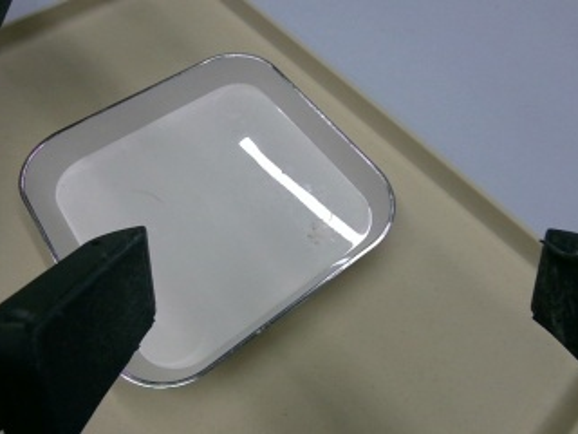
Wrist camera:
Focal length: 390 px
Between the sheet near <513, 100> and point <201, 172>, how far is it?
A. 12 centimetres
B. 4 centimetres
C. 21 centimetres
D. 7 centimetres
C.

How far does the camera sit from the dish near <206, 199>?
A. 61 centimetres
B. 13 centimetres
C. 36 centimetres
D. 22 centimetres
D.

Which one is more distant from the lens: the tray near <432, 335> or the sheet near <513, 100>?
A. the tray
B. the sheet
B.

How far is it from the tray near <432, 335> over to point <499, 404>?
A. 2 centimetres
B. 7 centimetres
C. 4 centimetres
C.

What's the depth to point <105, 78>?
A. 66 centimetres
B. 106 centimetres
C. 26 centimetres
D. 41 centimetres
C.

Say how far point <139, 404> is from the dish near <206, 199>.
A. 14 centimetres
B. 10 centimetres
B.

